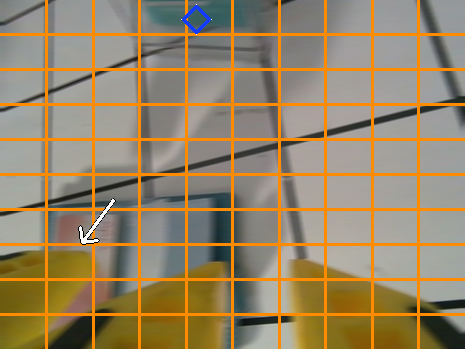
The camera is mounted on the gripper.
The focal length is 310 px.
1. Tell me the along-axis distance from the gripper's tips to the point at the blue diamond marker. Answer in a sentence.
Along the tool axis, the point at the blue diamond marker sits beyond the tool tip by 177 millimeters.
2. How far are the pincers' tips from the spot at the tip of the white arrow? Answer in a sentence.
From the end effector fingertips to the spot at the tip of the white arrow it is 175 millimeters.
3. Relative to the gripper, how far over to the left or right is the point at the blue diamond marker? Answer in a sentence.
The left-right offset of the point at the blue diamond marker with respect to the end effector is 42 millimeters to the left.
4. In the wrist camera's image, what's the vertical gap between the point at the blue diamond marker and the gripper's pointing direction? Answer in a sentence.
According to the wrist camera, the point at the blue diamond marker sits relative to the claw's center line at 66 millimeters up.
